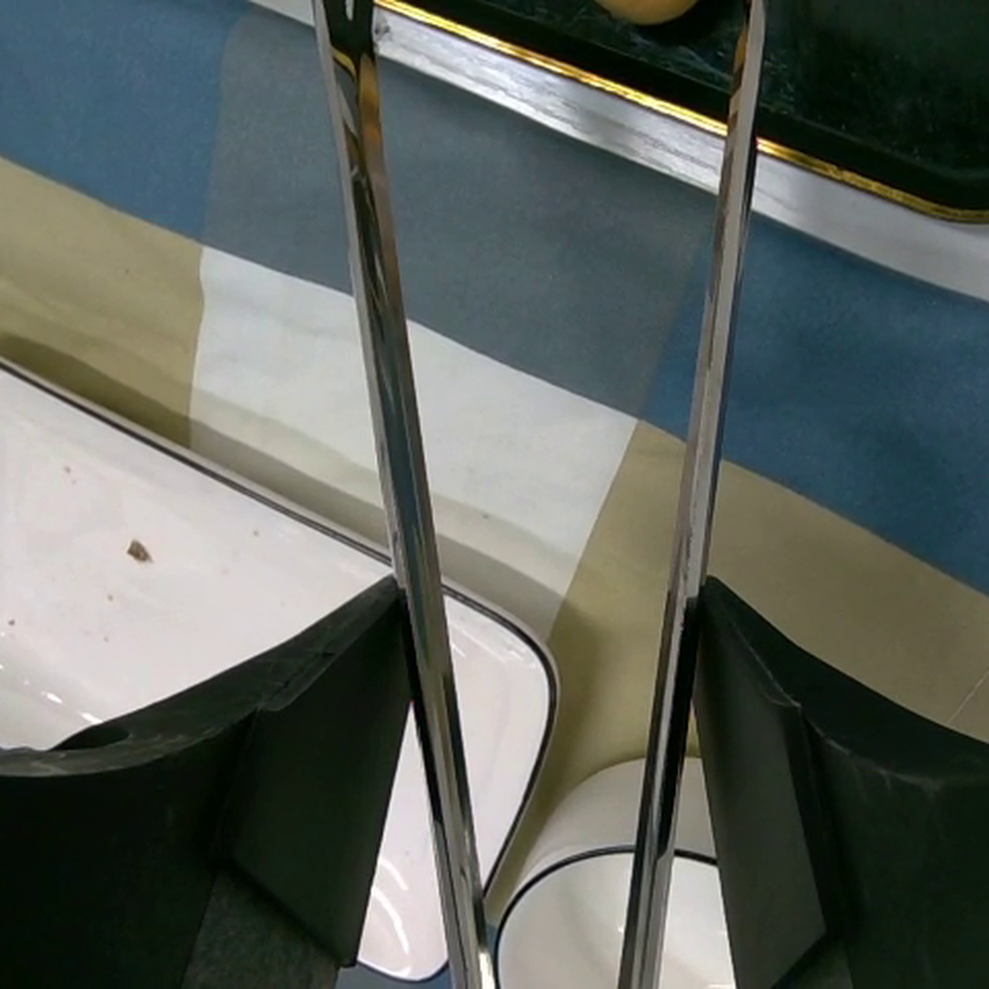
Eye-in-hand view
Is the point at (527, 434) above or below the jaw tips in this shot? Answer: In the shot, the point at (527, 434) is above the jaw tips.
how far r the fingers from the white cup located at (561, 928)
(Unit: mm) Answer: It measures 151 mm.
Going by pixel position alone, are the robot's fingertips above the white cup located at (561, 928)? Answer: Yes.
